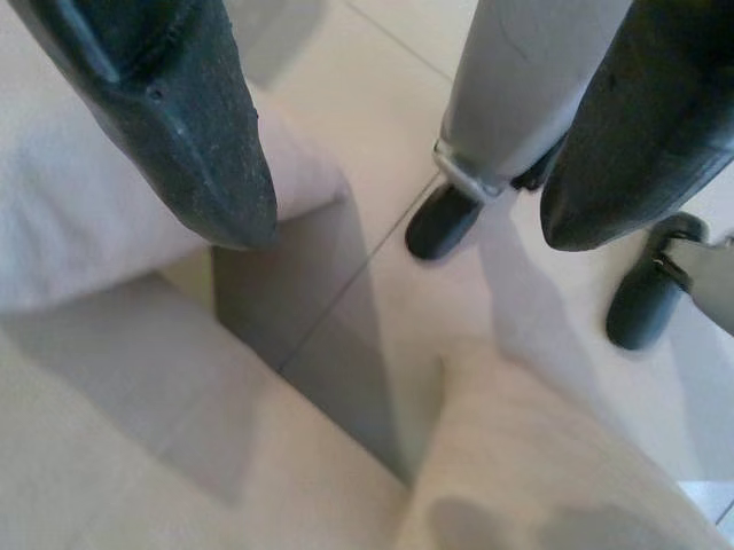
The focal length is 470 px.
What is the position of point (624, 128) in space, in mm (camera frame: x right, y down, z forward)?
(40, -22, 72)

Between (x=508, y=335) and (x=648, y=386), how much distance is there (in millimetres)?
189

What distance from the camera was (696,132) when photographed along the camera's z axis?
6.1 centimetres

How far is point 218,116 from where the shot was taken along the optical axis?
0.068 meters

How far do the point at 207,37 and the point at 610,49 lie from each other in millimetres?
66

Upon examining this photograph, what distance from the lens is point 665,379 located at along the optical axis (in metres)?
0.604

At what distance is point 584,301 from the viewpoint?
2.023 ft

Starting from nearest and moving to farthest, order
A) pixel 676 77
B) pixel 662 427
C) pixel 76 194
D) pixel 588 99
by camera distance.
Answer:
pixel 676 77 → pixel 588 99 → pixel 76 194 → pixel 662 427

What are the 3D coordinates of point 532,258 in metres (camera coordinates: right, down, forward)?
(0.223, -0.015, 0.626)

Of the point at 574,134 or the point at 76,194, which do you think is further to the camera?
the point at 76,194

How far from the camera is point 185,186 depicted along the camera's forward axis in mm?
70

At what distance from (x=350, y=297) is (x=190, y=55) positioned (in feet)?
2.009

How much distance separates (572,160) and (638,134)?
2.2 centimetres

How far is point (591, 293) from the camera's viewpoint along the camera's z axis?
24.26 inches

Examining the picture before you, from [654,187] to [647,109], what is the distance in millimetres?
12

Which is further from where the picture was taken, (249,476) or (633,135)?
(249,476)

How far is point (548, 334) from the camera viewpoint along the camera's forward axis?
62.0 centimetres

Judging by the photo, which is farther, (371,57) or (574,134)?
(371,57)

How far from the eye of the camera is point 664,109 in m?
0.063

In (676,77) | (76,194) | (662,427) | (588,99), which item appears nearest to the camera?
(676,77)

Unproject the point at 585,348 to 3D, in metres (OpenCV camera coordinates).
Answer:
(0.289, 0.105, 0.615)

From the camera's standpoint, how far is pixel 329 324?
67.8cm

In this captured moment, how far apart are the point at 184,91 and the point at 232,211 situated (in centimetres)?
2.4
